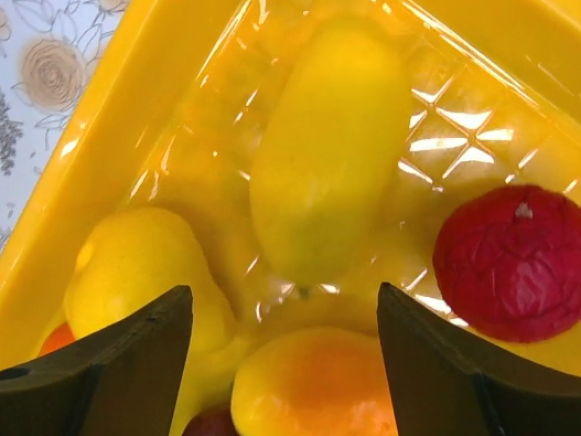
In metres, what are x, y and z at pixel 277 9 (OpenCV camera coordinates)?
(-0.007, -0.103, 0.219)

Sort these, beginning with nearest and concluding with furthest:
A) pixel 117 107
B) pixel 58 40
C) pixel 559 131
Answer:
1. pixel 117 107
2. pixel 559 131
3. pixel 58 40

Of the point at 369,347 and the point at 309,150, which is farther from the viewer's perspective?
the point at 369,347

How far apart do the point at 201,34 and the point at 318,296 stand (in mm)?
146

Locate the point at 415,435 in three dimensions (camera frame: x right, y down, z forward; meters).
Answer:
(0.030, 0.053, 0.103)

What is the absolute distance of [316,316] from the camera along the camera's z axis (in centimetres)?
24.3

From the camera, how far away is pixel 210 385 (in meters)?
0.261

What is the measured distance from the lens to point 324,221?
0.182 meters

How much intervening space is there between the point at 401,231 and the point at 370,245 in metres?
0.018

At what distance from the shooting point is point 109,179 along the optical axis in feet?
0.718

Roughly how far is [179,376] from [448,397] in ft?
0.268

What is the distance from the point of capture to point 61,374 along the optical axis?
7.2 centimetres

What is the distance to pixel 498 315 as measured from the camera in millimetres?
168

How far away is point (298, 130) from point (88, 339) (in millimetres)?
117

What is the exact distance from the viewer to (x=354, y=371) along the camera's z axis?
200 mm

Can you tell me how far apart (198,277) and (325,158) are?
0.082m

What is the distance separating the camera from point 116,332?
0.320 ft

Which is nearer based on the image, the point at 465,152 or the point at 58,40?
the point at 465,152

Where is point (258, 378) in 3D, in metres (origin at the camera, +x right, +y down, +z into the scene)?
(-0.015, 0.076, 0.202)

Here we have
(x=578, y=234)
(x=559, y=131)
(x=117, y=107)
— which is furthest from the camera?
(x=559, y=131)

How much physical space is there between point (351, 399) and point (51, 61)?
241 mm

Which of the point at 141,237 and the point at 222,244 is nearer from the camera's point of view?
the point at 141,237

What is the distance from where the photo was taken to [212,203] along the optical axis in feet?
0.792
